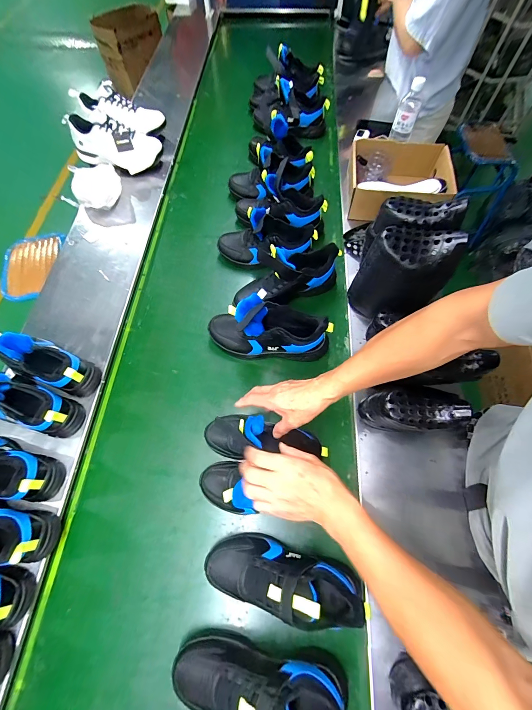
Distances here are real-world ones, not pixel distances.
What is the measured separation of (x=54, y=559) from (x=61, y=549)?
16 millimetres

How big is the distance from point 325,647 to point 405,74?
160.0 cm

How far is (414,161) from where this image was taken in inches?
34.13

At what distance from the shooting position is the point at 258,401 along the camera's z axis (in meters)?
0.513

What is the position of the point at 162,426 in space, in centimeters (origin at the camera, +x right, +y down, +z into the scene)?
(-23.3, 16.2, 65.3)

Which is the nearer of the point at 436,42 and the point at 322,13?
the point at 436,42

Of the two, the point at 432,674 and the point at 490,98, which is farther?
the point at 490,98

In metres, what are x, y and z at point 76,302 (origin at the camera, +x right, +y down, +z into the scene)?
(-0.498, -0.138, 0.764)

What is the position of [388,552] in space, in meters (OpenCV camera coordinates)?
(0.139, 0.224, 0.329)

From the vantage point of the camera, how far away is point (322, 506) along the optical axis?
1.249 feet

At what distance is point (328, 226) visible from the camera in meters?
0.878

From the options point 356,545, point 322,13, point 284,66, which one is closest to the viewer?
point 356,545

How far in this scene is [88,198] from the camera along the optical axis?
88.8 cm

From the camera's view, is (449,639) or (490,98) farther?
(490,98)

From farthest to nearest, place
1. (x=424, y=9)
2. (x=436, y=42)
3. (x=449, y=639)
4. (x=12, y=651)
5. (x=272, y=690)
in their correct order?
(x=436, y=42) > (x=424, y=9) > (x=12, y=651) > (x=272, y=690) > (x=449, y=639)

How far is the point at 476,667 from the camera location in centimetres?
24.9

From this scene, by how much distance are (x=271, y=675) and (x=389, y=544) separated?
0.296m

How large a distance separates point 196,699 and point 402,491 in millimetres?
472

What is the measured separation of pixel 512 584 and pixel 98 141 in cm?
139.2

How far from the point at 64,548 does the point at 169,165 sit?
1.143 meters

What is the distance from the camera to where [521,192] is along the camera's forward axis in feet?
4.767

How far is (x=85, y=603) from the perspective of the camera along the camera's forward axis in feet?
1.729

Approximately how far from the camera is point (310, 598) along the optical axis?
43.3 centimetres
